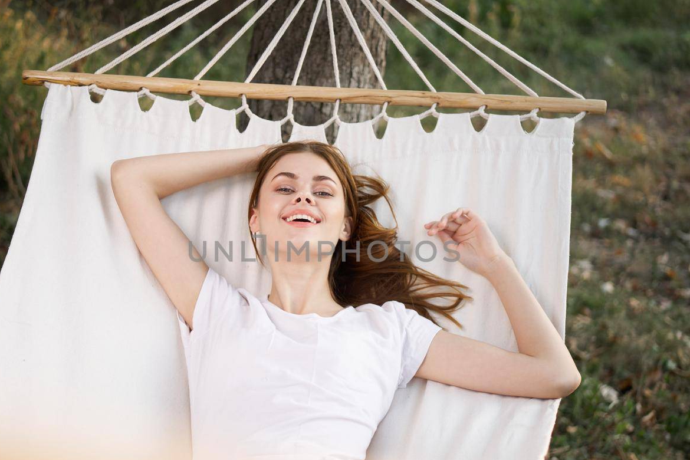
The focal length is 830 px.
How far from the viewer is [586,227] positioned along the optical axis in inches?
151

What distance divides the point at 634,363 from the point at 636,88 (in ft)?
8.18

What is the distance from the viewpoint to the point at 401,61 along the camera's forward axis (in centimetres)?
503

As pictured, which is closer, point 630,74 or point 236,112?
point 236,112

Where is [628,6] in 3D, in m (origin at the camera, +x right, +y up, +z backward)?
(1.91, 1.51, -5.72)

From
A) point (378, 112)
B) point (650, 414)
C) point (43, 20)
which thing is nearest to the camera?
point (650, 414)

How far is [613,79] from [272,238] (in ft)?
12.1

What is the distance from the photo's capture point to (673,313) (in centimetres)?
321

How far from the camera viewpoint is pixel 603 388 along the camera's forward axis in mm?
2803

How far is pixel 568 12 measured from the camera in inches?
223

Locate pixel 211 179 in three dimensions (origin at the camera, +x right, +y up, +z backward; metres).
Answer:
(-0.32, 0.12, -1.99)

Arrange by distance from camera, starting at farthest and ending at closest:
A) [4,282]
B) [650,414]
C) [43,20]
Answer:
1. [43,20]
2. [650,414]
3. [4,282]

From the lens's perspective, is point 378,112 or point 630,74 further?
point 630,74

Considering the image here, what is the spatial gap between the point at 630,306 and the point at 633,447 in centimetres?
85

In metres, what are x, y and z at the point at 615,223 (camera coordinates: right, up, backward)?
(1.24, 0.03, -3.87)

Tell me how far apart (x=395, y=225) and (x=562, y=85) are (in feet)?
1.66

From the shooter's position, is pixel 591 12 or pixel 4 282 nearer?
pixel 4 282

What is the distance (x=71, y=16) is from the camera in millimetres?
4421

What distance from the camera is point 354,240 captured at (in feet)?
6.71

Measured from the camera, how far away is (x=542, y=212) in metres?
1.97

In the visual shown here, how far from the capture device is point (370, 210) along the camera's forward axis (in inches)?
79.6

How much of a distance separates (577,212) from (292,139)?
7.19 feet

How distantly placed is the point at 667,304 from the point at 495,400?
71.0 inches
